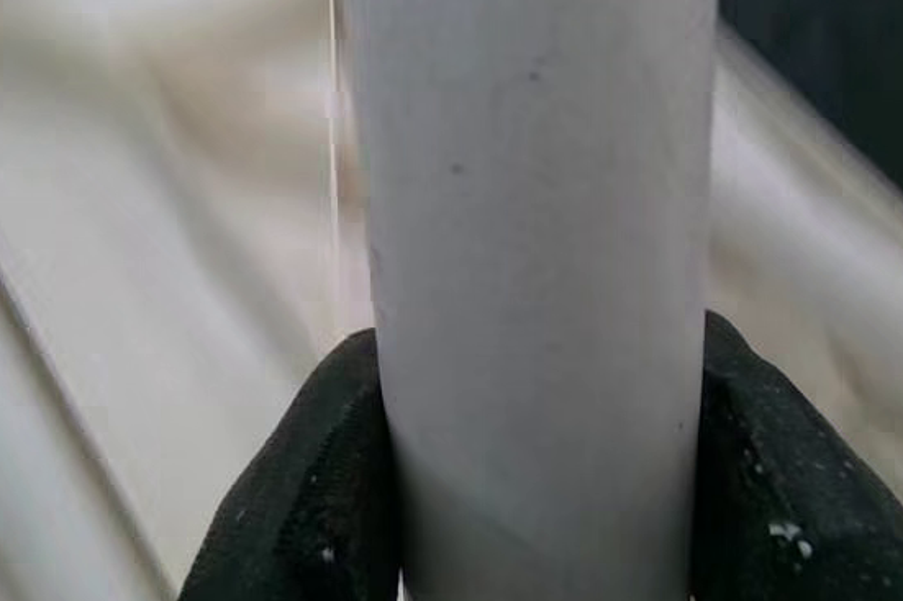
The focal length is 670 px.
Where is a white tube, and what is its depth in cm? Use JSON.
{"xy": [525, 33], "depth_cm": 5.6}
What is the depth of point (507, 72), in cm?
5.7
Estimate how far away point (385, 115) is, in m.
0.062
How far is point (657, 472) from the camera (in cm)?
6.6
